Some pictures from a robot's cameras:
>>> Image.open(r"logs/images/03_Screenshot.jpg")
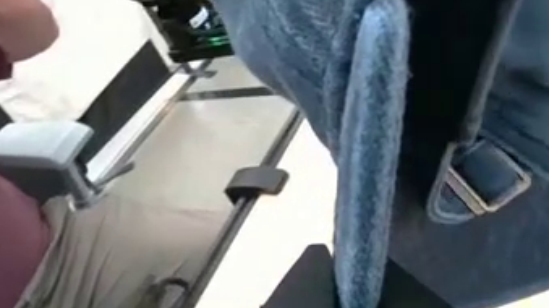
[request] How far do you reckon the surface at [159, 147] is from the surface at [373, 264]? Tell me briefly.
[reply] About 89 inches.
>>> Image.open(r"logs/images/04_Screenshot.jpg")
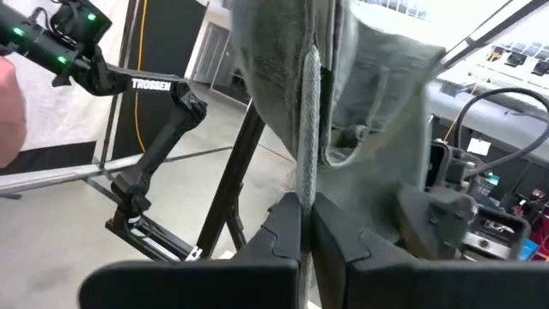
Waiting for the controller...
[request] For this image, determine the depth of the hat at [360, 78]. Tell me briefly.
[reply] That's 6 inches.
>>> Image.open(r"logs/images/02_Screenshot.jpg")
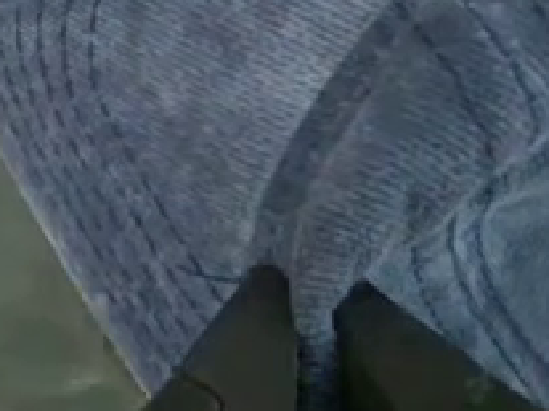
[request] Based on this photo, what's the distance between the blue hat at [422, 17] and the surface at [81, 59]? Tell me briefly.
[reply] They're about 2 inches apart.
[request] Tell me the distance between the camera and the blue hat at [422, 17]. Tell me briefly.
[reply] Depth: 4 inches.
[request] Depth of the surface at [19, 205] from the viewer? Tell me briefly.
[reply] Estimated at 12 inches.
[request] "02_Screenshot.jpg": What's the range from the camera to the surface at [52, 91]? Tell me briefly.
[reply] 5 inches, roughly.
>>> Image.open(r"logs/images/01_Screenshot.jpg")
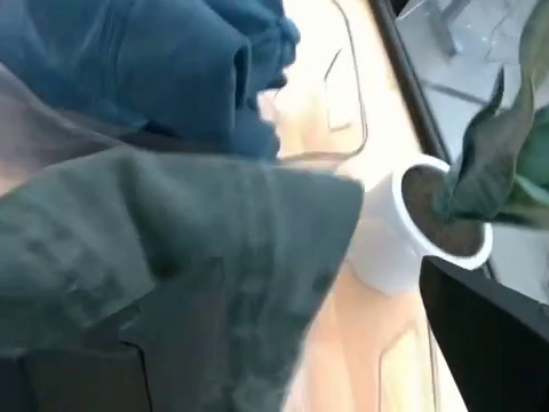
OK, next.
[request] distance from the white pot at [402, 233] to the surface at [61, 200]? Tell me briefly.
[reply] I'd say 8 inches.
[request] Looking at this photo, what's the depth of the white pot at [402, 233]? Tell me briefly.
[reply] It's roughly 10 inches from the lens.
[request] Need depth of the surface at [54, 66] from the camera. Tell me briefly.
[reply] 7 inches or so.
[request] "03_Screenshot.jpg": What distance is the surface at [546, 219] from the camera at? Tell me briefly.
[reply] About 5 inches from the camera.
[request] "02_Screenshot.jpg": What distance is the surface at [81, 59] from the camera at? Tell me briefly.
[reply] 5 inches.
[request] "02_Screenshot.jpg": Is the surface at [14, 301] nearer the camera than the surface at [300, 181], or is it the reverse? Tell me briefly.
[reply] The surface at [300, 181].
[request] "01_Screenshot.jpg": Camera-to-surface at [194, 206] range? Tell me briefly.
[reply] That's 4 inches.
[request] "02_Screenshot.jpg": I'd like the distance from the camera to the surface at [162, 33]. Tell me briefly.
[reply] Estimated at 5 inches.
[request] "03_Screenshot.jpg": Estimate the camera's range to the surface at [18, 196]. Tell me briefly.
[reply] 32 inches or so.
